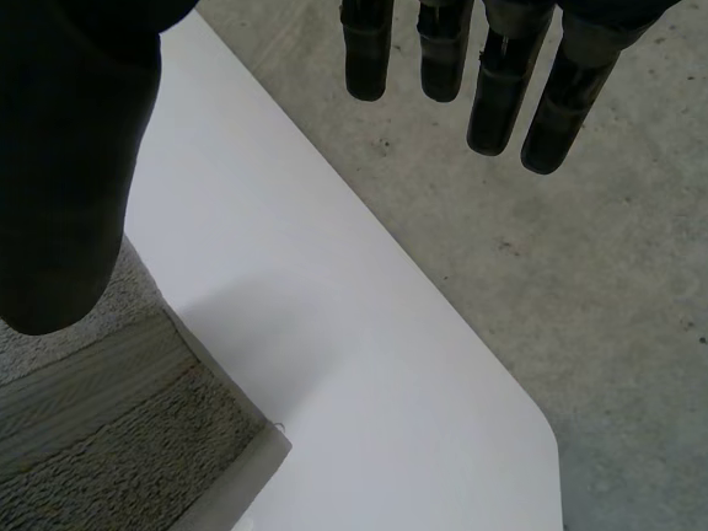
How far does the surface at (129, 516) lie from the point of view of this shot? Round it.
18 cm
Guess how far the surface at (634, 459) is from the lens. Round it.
63 cm
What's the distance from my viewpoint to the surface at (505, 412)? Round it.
56 cm
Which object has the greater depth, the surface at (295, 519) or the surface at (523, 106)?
the surface at (523, 106)
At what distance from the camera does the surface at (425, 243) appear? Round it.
66 cm
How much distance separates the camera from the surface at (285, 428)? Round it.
30 cm
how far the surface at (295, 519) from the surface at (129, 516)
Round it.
10 cm
